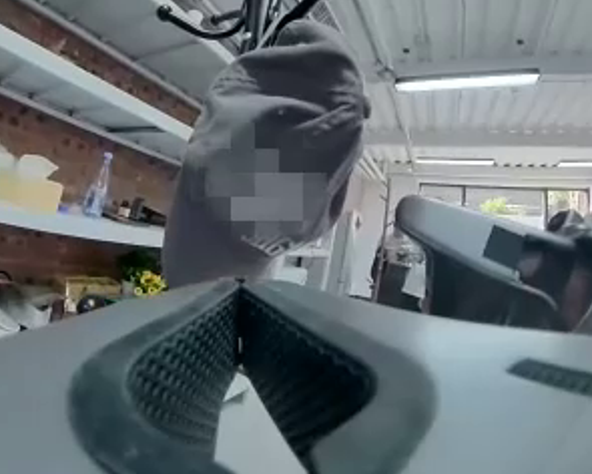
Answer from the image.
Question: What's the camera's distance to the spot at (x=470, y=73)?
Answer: about 6.9 feet

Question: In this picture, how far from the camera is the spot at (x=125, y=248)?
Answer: about 5.2 feet

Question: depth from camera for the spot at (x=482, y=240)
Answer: about 0.6 feet

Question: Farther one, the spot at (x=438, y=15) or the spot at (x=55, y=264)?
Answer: the spot at (x=438, y=15)

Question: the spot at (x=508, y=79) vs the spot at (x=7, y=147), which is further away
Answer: the spot at (x=508, y=79)

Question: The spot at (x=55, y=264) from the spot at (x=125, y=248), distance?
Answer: about 1.4 feet

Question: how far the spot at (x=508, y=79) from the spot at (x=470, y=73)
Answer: about 1.0 feet

